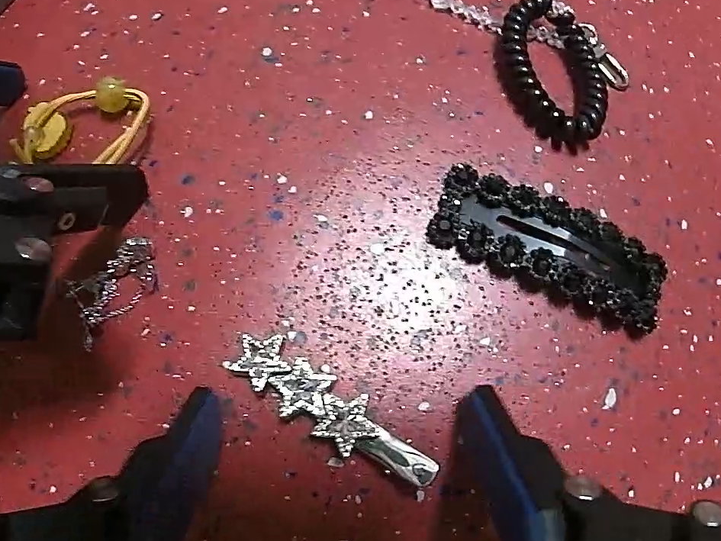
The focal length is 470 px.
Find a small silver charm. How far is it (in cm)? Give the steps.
Location: (300, 388)
Opposite edges: (290, 417), (307, 360)
Size in pixels = √((307 - 290)² + (417 - 360)²) = 59 px
Real size ≈ 1.6 cm
Distance from the camera = focal length × real size / size in pixels = 470 × 1.6 / 59 = 12.7 cm
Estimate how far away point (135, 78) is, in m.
0.155
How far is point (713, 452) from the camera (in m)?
0.117
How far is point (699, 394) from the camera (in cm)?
12.2
